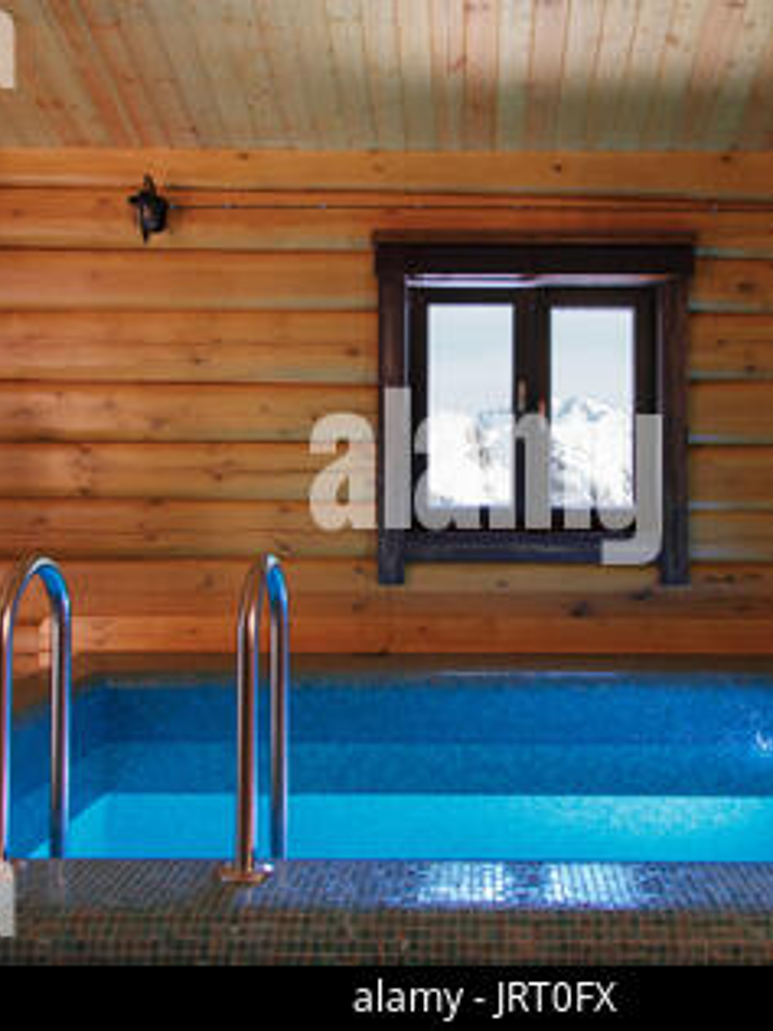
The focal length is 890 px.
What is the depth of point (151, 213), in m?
3.648
